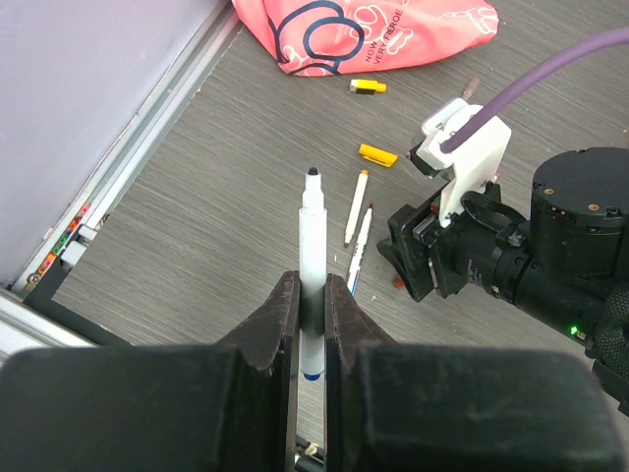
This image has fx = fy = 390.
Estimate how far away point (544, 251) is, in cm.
21.4
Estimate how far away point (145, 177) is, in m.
0.396
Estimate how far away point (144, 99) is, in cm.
44.8
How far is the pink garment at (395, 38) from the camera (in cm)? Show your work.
Physical size ≈ 25.7 cm
Edge pixels: (257, 38), (491, 38)
Size in pixels = 491 − 257 = 234 px
Distance = focal length × physical size / size in pixels = 390 × 25.7 / 234 = 42.8 cm
